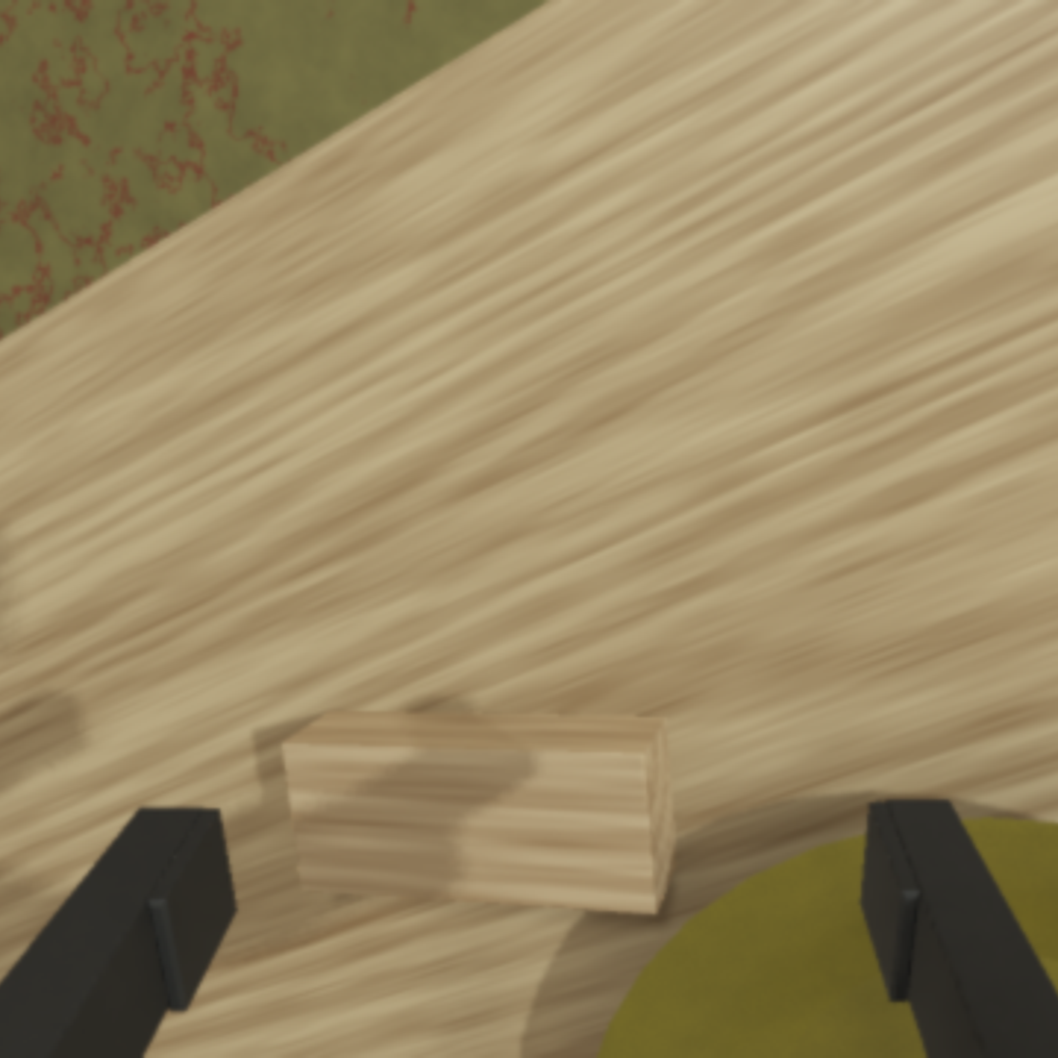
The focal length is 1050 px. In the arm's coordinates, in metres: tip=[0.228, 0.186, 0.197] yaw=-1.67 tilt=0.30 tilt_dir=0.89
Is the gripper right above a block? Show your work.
Block: pixel (486, 809)
Going straight down, the gripper lands at: (716, 605)
Gap right in the image ≈ -0.046 m
Gap up in the image ≈ -0.043 m
Image right, in the arm's axes = (cos(yaw), sin(yaw)) = (cos(-1.67), sin(-1.67)) = (-0.099, -0.995)
Image up, in the arm's axes = (-sin(yaw), cos(yaw)) = (0.995, -0.099)
Move = gap right × image right + gap up × image up = -0.046 × (-0.099, -0.995) + (-0.043) × (0.995, -0.099) = (-0.038, 0.050) m
New position = tip + move = (0.228, 0.186) + (-0.038, 0.050) = (0.190, 0.236) m
Distance to move = √((-0.038)² + 0.050²) = 0.063 m
Lined up (within 0.02 m)? 0.063 ≥ 0.02, so no
